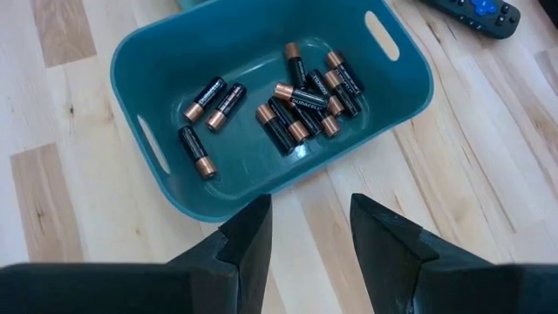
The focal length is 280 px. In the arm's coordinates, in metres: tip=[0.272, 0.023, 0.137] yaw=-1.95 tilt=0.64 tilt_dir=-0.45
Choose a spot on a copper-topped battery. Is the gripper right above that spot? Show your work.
Copper-topped battery: pixel (215, 86)
Spot straight below the gripper: (285, 227)
Gap right in the picture ≈ -0.066 m
Gap up in the picture ≈ 0.122 m
Picture right, in the arm's axes = (cos(yaw), sin(yaw)) = (cos(-1.95), sin(-1.95)) = (-0.370, -0.929)
Picture up, in the arm's axes = (-sin(yaw), cos(yaw)) = (0.929, -0.370)
Move = gap right × picture right + gap up × picture up = -0.066 × (-0.370, -0.929) + 0.122 × (0.929, -0.370) = (0.138, 0.016) m
New position = tip + move = (0.272, 0.023) + (0.138, 0.016) = (0.410, 0.039) m
Distance to move = √(0.138² + 0.016²) = 0.139 m
Lined up (within 0.02 m)? 0.139 ≥ 0.02, so no
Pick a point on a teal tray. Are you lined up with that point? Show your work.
Teal tray: pixel (223, 39)
Spot straight below the gripper: (285, 227)
Gap right in the picture ≈ -0.057 m
Gap up in the picture ≈ 0.152 m
Picture right, in the arm's axes = (cos(yaw), sin(yaw)) = (cos(-1.95), sin(-1.95)) = (-0.370, -0.929)
Picture up, in the arm's axes = (-sin(yaw), cos(yaw)) = (0.929, -0.370)
Move = gap right × picture right + gap up × picture up = -0.057 × (-0.370, -0.929) + 0.152 × (0.929, -0.370) = (0.162, -0.003) m
New position = tip + move = (0.272, 0.023) + (0.162, -0.003) = (0.434, 0.020) m
Distance to move = √(0.162² + (-0.003)²) = 0.162 m
Lined up (within 0.02 m)? 0.162 ≥ 0.02, so no
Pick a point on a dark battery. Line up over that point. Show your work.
Dark battery: pixel (237, 92)
Spot straight below the gripper: (285, 227)
Gap right in the picture ≈ -0.046 m
Gap up in the picture ≈ 0.118 m
Picture right, in the arm's axes = (cos(yaw), sin(yaw)) = (cos(-1.95), sin(-1.95)) = (-0.370, -0.929)
Picture up, in the arm's axes = (-sin(yaw), cos(yaw)) = (0.929, -0.370)
Move = gap right × picture right + gap up × picture up = -0.046 × (-0.370, -0.929) + 0.118 × (0.929, -0.370) = (0.127, -0.001) m
New position = tip + move = (0.272, 0.023) + (0.127, -0.001) = (0.399, 0.022) m
Distance to move = √(0.127² + (-0.001)²) = 0.127 m
Lined up before the move (within 0.02 m)? 0.127 ≥ 0.02, so no
